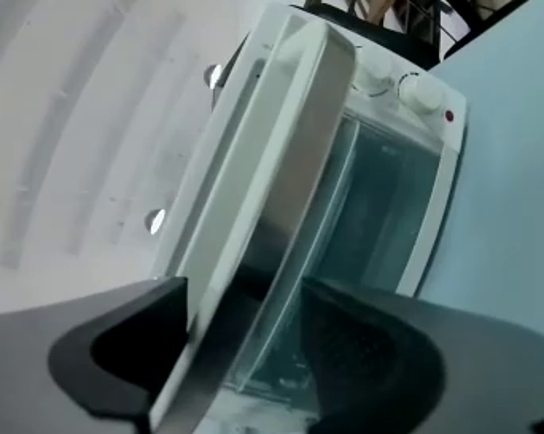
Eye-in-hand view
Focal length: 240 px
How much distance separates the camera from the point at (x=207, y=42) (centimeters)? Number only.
462.9
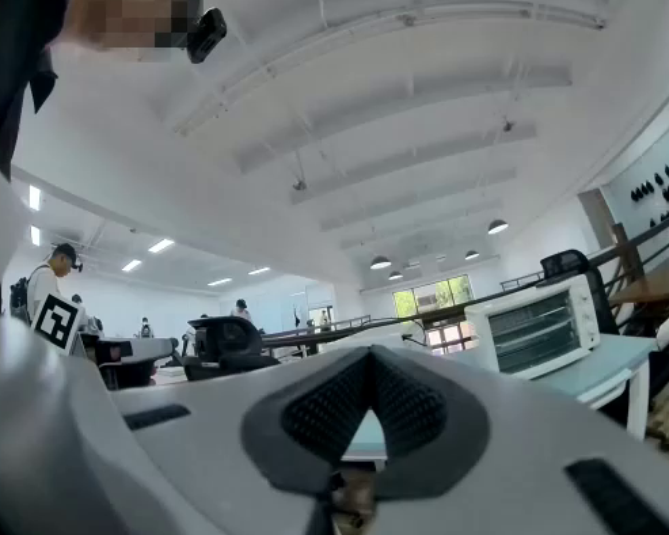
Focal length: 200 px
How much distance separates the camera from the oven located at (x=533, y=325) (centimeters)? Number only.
46.6
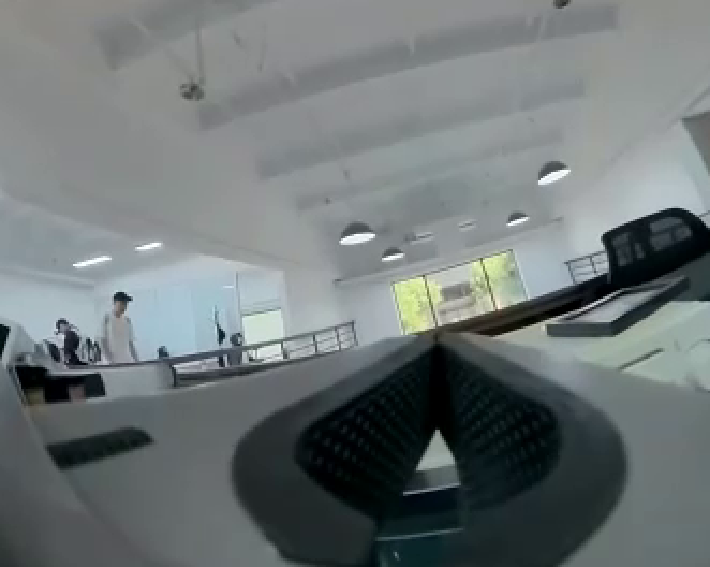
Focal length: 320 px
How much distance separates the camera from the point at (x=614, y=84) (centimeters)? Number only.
297.2
